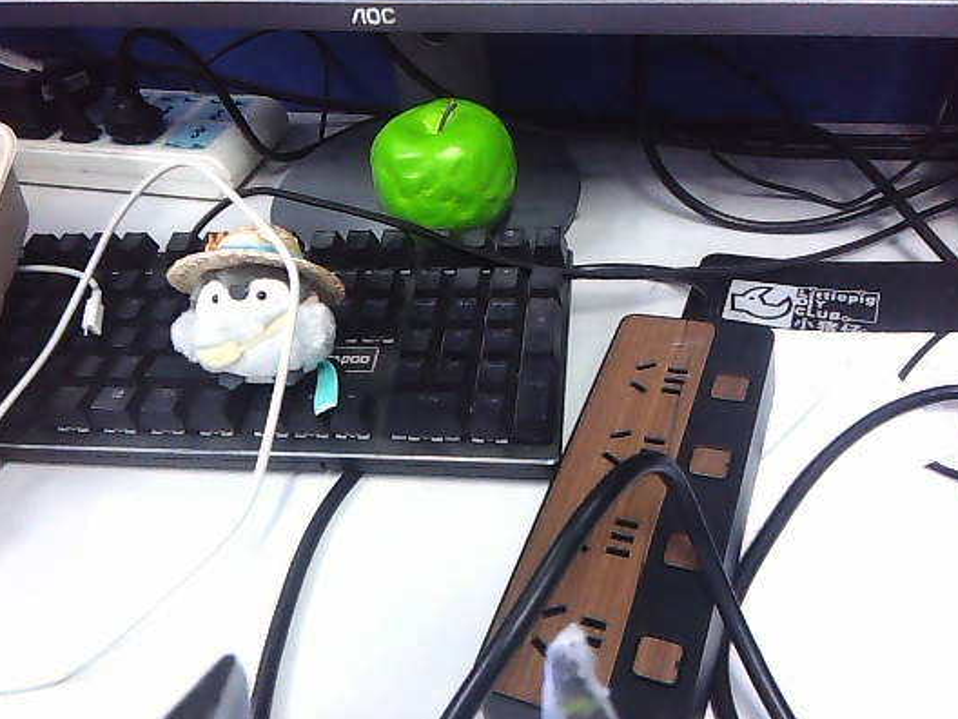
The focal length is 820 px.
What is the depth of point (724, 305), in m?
0.439
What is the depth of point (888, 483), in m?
0.345
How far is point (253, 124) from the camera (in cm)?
58.8
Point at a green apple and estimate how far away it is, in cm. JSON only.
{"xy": [443, 155], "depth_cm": 43.2}
